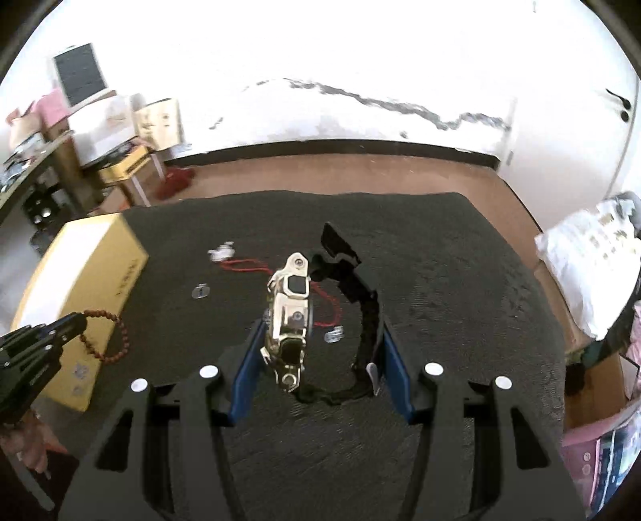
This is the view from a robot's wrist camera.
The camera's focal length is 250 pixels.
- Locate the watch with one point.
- 289,317
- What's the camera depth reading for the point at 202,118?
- 1.286 metres.
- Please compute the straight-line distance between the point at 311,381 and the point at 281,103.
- 1.507 metres.
